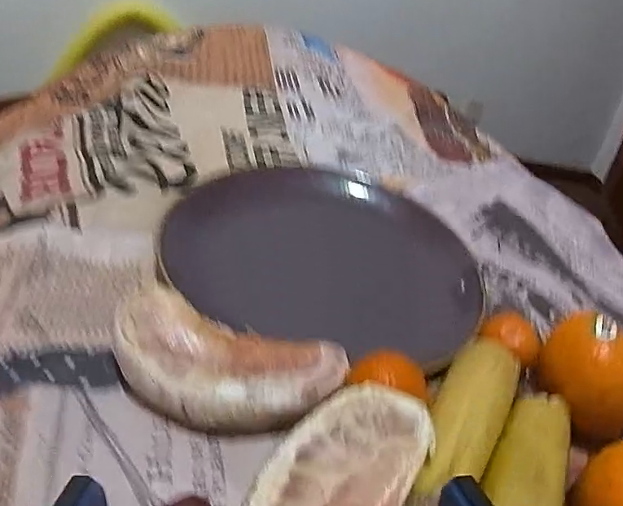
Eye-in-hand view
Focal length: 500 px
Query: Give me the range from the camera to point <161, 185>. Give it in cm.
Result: 35 cm
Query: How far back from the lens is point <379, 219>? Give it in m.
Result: 0.34 m
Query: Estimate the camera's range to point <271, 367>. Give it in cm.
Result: 20 cm
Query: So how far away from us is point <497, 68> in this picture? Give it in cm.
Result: 177 cm
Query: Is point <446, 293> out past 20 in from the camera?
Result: No
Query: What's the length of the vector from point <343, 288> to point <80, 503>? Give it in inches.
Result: 8 in
